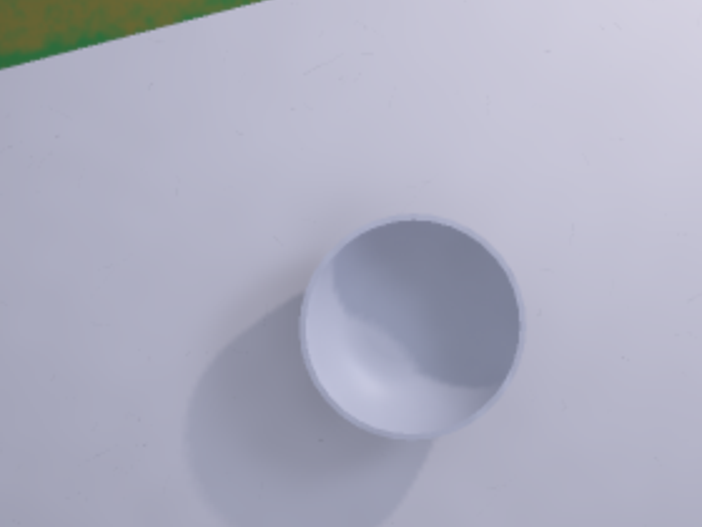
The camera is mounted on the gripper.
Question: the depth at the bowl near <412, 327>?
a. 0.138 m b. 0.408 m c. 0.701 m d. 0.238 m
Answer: b. 0.408 m

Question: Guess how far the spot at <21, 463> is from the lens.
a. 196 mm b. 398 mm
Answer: b. 398 mm

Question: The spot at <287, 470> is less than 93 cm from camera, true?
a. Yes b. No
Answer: a. Yes

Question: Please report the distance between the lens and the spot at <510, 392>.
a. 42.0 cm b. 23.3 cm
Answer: a. 42.0 cm

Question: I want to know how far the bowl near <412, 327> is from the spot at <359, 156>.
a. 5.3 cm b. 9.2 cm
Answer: b. 9.2 cm

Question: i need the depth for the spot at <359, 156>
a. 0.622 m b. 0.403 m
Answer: b. 0.403 m

